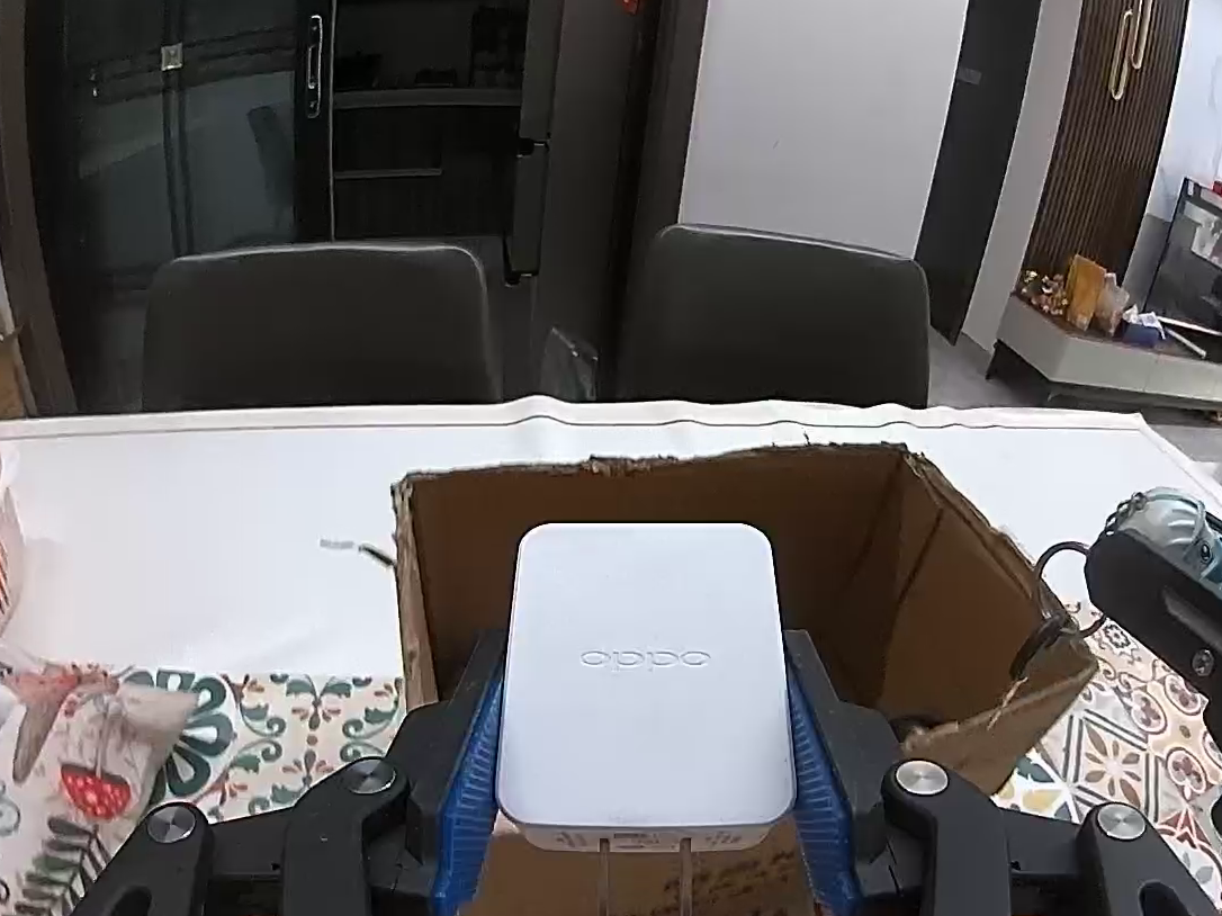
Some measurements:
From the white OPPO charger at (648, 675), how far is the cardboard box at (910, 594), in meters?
Approximately 0.253 m.
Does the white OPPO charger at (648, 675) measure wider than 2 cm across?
yes
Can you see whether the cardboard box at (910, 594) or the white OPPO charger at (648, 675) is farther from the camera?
That would be the cardboard box.
